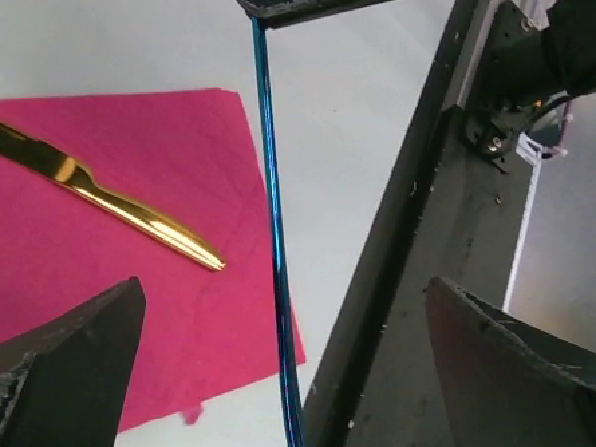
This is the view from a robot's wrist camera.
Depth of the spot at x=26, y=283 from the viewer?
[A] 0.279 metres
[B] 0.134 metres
[A]
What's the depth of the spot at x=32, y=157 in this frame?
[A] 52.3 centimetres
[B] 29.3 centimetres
[B]
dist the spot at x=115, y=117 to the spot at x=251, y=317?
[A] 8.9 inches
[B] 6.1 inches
[B]
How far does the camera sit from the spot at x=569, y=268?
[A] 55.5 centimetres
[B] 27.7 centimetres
[A]
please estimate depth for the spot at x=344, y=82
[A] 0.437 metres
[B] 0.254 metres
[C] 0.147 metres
[A]
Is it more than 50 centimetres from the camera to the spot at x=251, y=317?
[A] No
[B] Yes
[A]
